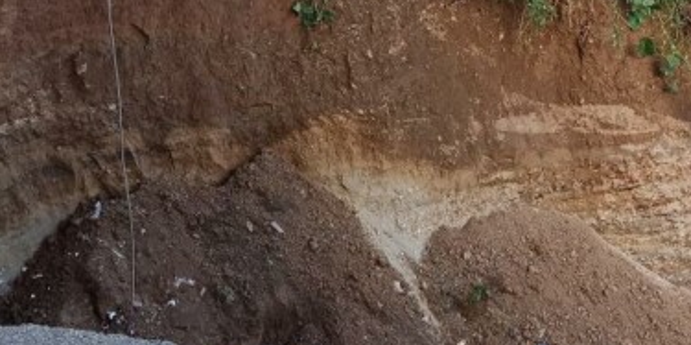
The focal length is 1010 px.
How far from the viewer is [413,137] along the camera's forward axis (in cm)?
771

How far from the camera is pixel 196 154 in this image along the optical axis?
7.31 metres

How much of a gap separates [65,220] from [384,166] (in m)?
2.36

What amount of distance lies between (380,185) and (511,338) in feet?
4.98

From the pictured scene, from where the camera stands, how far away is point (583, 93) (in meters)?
8.08

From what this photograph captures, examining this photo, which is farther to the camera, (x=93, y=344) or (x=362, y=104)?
(x=362, y=104)

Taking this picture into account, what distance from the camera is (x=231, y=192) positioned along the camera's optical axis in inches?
285

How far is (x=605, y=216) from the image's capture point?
838 cm

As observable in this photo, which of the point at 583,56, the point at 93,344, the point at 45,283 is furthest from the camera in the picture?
the point at 583,56

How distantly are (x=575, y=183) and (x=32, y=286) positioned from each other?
14.0ft

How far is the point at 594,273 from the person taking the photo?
7670mm

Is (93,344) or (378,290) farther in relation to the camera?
(378,290)

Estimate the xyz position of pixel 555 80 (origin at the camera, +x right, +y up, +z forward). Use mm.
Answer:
(1684, 739, 8015)

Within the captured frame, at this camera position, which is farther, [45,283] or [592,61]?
[592,61]

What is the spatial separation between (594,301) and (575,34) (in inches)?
82.9

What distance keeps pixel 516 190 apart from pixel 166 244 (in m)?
2.85

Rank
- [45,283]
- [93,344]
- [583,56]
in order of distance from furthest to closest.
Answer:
[583,56], [45,283], [93,344]

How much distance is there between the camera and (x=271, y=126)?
7.46 meters

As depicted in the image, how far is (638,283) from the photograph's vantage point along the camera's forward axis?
7.84 metres

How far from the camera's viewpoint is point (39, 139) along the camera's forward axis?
22.4 ft

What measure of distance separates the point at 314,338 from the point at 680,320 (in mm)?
2977

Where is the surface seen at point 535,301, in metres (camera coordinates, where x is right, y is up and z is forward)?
(1.38, -0.94, 7.36)

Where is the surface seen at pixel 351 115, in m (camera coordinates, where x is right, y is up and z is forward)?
(0.04, 0.43, 7.55)
